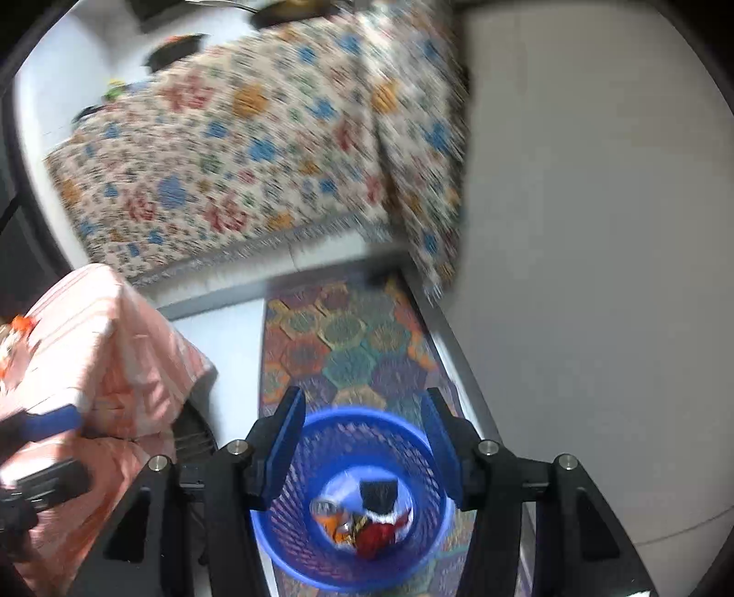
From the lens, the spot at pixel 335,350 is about 0.73 m away.
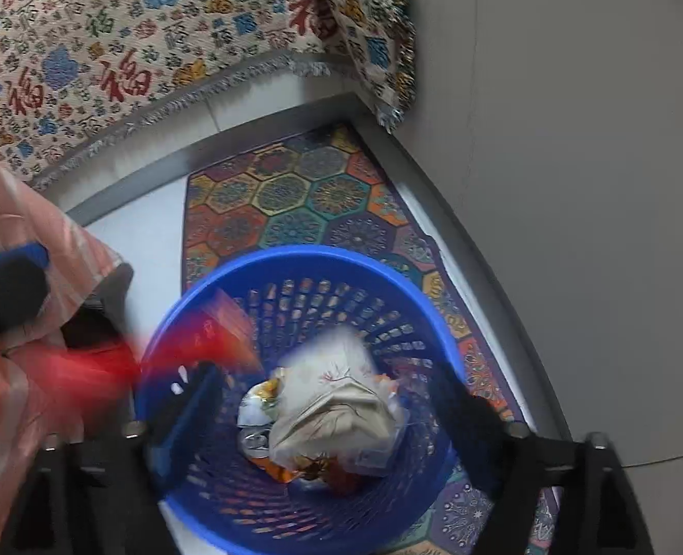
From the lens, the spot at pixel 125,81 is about 0.43 m away.
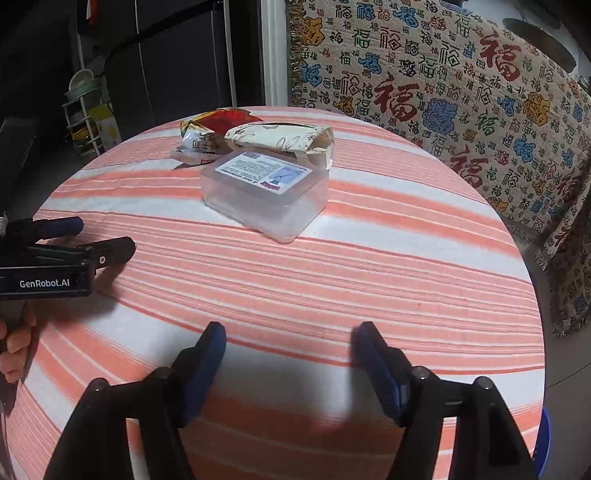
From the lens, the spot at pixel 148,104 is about 0.76 m away.
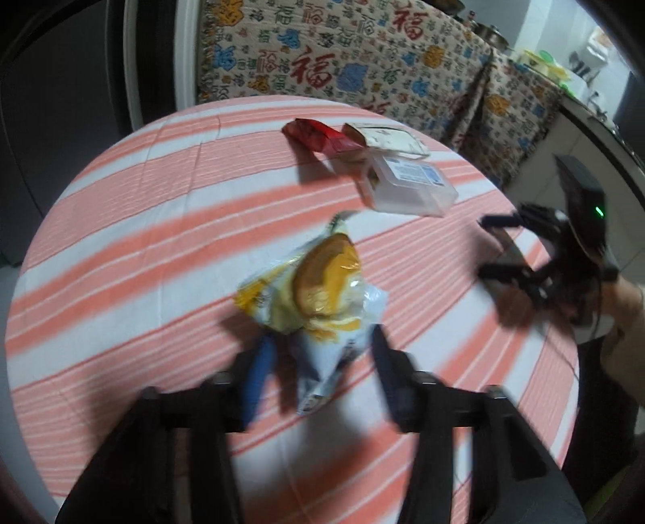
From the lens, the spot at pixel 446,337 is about 0.16 m away.
